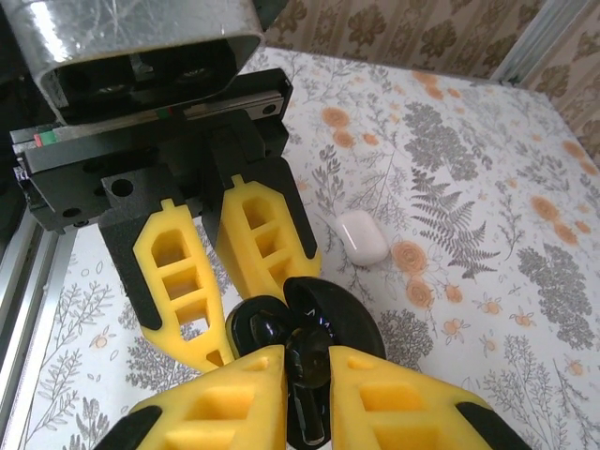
**Question:** Relative to the camera, is the white pebble at (363, 236) farther off than the surface at (277, 27)?
**Answer:** No.

**Question:** Farther one, the surface at (239, 237) or the surface at (522, 349)?
**Answer:** The surface at (522, 349).

**Question:** From where this photo was taken, how far away is the surface at (93, 216)?
**Answer:** About 14.1 cm.

**Question:** How far would I have to move to get from the surface at (522, 349) to the white pebble at (363, 236) in a straight line?
**Answer:** About 19.2 cm.

**Question:** Estimate how far from the lens the surface at (380, 56) is.
**Answer:** About 67.4 cm.

**Question:** Compute the depth of the surface at (122, 305) in camera coordinates.
**Answer:** About 29.5 cm.

**Question:** Need depth of the surface at (233, 202) from the camera.
**Answer:** About 12.2 cm.

